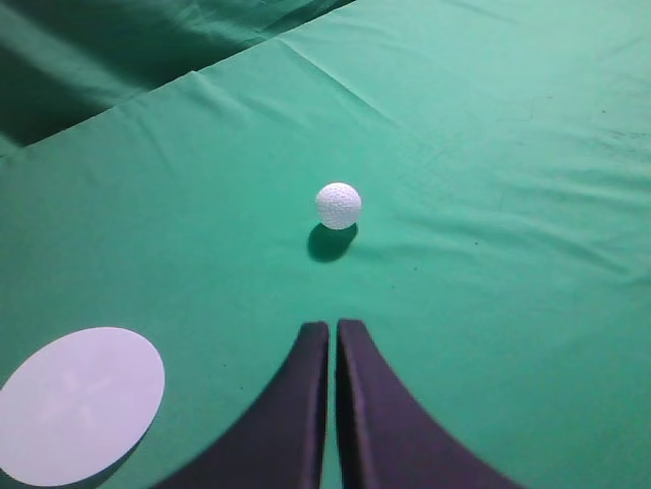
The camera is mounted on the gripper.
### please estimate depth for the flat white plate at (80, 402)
It's roughly 32.8 centimetres from the lens.

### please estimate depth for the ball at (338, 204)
It's roughly 37.8 centimetres from the lens.

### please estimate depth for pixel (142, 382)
It's roughly 33.5 centimetres from the lens.

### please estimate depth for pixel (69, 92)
It's roughly 54.9 centimetres from the lens.

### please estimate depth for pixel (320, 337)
It's roughly 10.5 centimetres from the lens.

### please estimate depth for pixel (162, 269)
It's roughly 40.4 centimetres from the lens.

